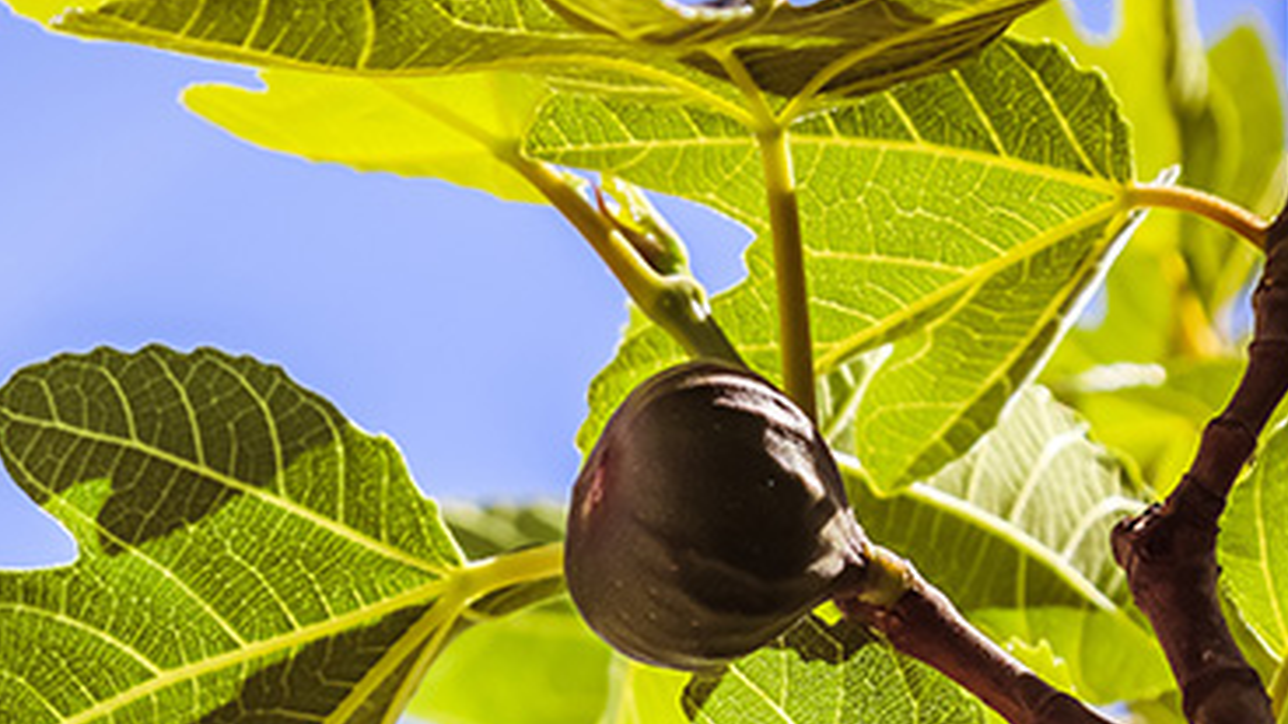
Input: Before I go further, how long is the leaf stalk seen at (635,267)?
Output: 48 millimetres
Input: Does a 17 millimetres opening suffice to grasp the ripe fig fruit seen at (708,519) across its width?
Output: no
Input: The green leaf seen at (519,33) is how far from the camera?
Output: 443 millimetres
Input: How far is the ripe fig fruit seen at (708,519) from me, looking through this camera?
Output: 439 millimetres
